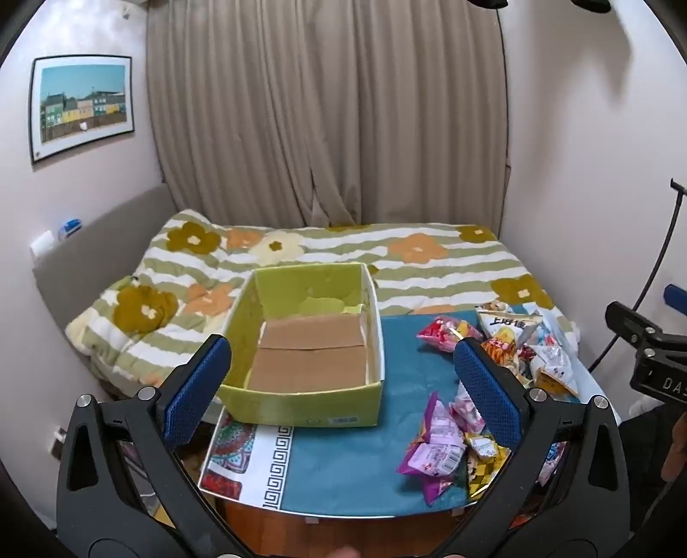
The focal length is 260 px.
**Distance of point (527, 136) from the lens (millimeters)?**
1075 mm

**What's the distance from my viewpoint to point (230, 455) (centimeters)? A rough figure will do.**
30 cm

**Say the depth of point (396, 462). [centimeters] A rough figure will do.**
29 cm

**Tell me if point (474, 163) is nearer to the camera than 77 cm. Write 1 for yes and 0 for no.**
0

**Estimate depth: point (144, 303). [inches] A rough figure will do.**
31 in

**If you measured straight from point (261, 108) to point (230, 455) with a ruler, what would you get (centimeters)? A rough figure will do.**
162 cm

